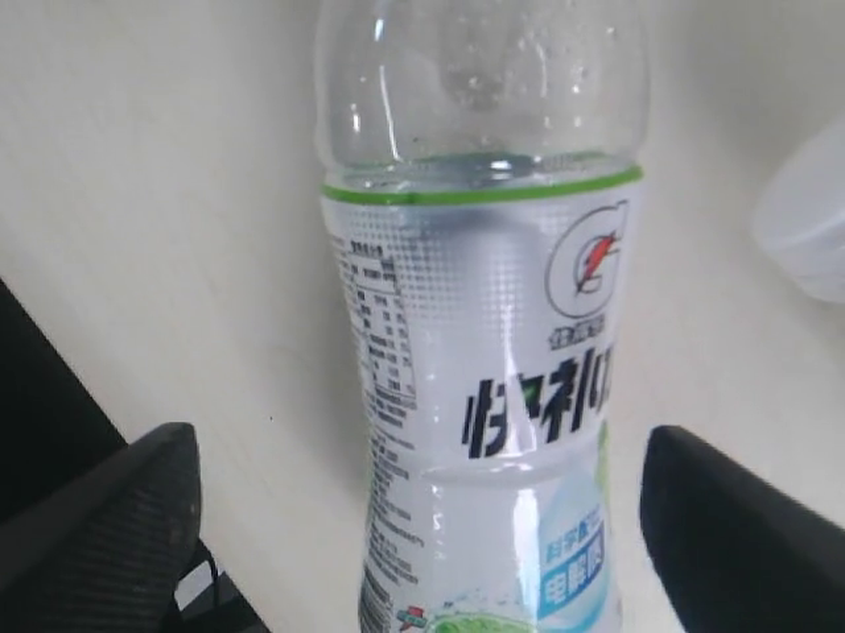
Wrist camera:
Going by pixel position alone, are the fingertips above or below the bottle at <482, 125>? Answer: The fingertips appear below the bottle at <482, 125> in the shot.
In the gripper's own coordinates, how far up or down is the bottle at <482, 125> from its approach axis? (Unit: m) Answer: Move the gripper 0.054 m up.
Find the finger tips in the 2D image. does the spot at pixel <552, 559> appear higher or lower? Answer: In the 2D image, the spot at pixel <552, 559> appears lower than the finger tips.
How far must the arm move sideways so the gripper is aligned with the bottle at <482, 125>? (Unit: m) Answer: Close to 0.016 m right.
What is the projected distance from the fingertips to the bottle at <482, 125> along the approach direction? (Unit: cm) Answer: Still 8.0 cm.
